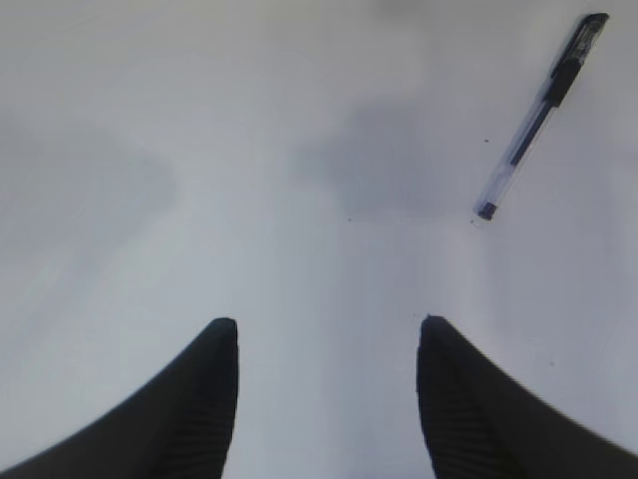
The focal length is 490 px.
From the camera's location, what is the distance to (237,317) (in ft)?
0.92

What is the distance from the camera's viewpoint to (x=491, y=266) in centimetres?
30.2

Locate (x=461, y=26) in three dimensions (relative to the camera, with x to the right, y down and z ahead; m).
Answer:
(0.087, -0.121, 0.304)

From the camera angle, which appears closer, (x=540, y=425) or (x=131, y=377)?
(x=540, y=425)

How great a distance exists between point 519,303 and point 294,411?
0.15 m

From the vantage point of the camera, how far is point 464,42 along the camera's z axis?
30.4cm

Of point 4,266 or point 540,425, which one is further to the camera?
point 4,266

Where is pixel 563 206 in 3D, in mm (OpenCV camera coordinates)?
(154, -11, 310)

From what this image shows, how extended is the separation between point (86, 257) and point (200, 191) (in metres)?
0.07

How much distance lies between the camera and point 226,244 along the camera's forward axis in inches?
11.03

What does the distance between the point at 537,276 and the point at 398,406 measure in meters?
0.12

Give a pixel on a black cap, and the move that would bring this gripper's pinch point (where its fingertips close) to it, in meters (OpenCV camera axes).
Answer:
[581, 45], offset (0.161, -0.142, 0.187)

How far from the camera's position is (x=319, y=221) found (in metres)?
0.29

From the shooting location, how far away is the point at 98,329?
0.27 metres

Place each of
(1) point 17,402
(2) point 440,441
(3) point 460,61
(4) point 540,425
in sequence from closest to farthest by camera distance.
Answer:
1. (4) point 540,425
2. (2) point 440,441
3. (1) point 17,402
4. (3) point 460,61

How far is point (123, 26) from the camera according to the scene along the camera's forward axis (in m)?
0.28

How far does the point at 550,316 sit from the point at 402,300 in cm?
9.6

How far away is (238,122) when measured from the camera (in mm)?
283
